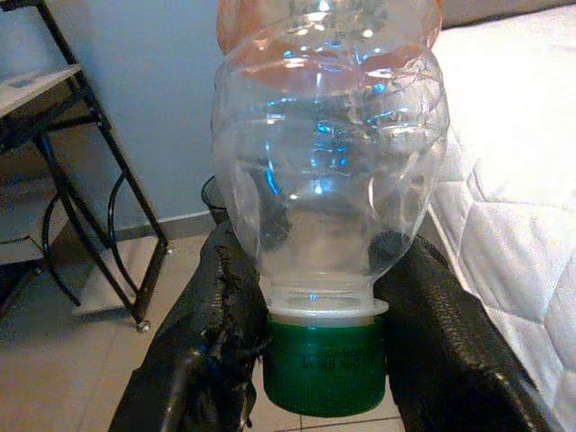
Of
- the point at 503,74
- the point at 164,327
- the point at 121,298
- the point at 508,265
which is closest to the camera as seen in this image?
the point at 164,327

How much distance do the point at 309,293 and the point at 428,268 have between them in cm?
2.3

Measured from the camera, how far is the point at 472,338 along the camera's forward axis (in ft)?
0.189

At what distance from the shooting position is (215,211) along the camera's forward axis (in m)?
1.114

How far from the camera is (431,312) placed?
0.063 m

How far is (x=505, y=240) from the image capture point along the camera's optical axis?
354mm

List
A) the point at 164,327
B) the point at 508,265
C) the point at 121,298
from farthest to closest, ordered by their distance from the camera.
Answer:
the point at 121,298
the point at 508,265
the point at 164,327

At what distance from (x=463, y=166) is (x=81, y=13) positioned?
1.005m

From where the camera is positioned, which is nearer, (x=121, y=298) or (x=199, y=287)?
(x=199, y=287)

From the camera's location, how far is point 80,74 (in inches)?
38.38

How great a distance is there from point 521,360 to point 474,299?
0.314 meters

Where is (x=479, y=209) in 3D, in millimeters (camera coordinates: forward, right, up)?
(397, 207, 6)

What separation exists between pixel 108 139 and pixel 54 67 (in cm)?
23.4

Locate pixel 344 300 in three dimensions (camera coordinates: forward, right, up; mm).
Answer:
(70, 11, -16)

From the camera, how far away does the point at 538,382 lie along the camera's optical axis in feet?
0.962

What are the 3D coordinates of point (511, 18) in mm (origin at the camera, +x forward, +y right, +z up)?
(797, 486, 429)

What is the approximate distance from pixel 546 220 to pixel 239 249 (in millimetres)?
355

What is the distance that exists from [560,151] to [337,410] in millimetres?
437

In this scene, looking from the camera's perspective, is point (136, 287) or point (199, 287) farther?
point (136, 287)

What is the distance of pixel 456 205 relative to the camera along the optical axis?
1.410 feet

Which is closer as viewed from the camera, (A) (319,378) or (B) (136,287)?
(A) (319,378)

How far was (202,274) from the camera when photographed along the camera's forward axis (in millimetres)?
71

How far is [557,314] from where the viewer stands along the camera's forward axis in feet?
0.951
